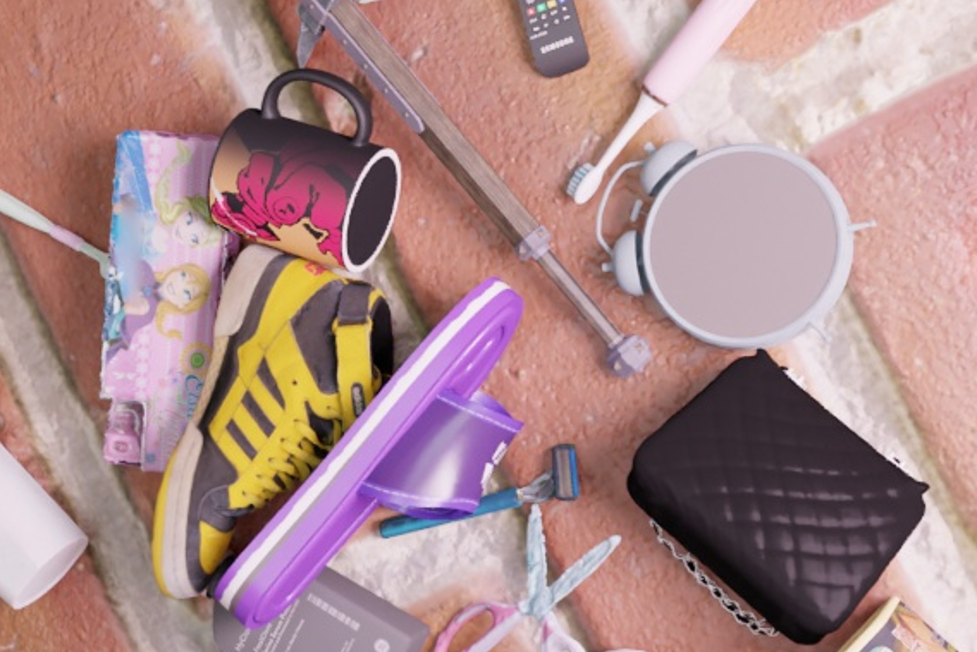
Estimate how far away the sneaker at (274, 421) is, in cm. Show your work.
Opposite edges: (301, 257), (191, 598)
Physical size across the view ≈ 23.1 cm
Size in the image = sqrt((301 - 191)^2 + (598 - 257)^2) = 358 px
Focal length ≈ 1580 px
Distance from the camera = focal length * physical size / size in the image = 1580 * 23.1 / 358 = 101.9 cm
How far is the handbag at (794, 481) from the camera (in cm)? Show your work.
Opposite edges: (667, 417), (873, 586)
Physical size across the view ≈ 15.9 cm
Size in the image = sqrt((873 - 667)^2 + (586 - 417)^2) = 266 px
Distance from the camera = focal length * physical size / size in the image = 1580 * 15.9 / 266 = 94.4 cm
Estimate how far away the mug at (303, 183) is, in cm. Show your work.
Opposite edges: (218, 140), (399, 199)
Physical size across the view ≈ 12.1 cm
Size in the image = sqrt((399 - 218)^2 + (199 - 140)^2) = 190 px
Distance from the camera = focal length * physical size / size in the image = 1580 * 12.1 / 190 = 100.6 cm
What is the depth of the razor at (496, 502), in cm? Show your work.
Opposite edges: (380, 524), (580, 483)
Physical size across the view ≈ 13.3 cm
Size in the image = sqrt((580 - 380)^2 + (524 - 483)^2) = 204 px
Distance from the camera = focal length * physical size / size in the image = 1580 * 13.3 / 204 = 103.0 cm
